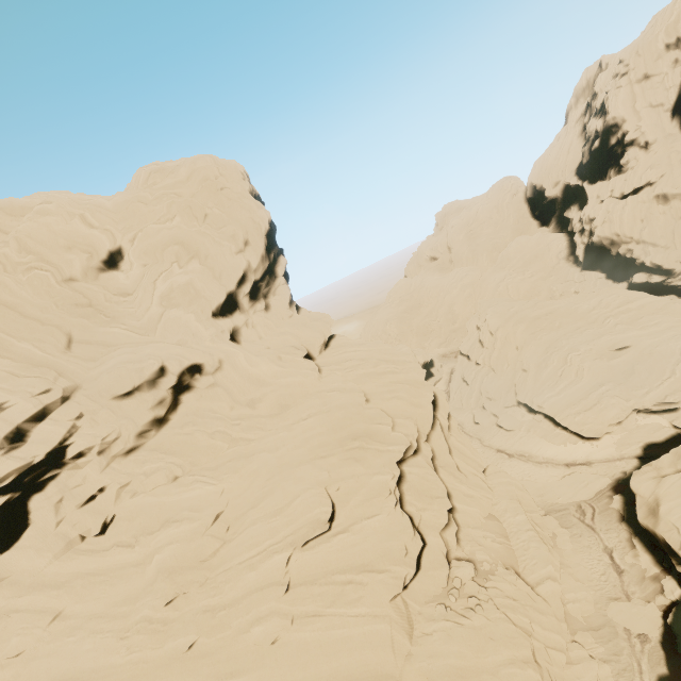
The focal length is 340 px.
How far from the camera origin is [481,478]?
28.7 metres

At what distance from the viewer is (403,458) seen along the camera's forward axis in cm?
2291

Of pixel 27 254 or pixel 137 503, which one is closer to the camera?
pixel 137 503

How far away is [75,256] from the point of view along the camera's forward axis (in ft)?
84.3

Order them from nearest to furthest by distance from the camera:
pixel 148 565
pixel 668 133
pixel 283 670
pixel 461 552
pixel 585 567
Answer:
pixel 283 670
pixel 148 565
pixel 461 552
pixel 585 567
pixel 668 133

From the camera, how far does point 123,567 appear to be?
62.1ft

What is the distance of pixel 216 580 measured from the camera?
1794 cm

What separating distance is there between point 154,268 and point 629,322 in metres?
52.1

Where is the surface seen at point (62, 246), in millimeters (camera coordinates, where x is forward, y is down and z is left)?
(25703, -7109, 21004)

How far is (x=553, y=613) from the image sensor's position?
1983cm

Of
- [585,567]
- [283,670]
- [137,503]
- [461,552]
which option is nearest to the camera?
[283,670]

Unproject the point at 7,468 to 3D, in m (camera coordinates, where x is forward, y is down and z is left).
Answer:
(17.39, 6.55, 16.98)

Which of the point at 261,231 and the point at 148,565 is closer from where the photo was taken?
the point at 148,565

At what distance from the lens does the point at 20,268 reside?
965 inches

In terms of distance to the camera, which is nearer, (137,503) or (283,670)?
(283,670)

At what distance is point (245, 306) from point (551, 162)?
262ft

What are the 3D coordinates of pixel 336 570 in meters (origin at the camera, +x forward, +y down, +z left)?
(17.62, 11.92, 0.19)

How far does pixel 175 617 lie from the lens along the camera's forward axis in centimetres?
1708

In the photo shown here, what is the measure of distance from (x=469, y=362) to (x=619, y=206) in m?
35.1

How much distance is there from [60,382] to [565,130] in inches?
3834

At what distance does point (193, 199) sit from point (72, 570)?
26.4m

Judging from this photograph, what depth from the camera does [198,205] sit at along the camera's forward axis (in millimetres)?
28219

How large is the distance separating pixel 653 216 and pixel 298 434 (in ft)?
209
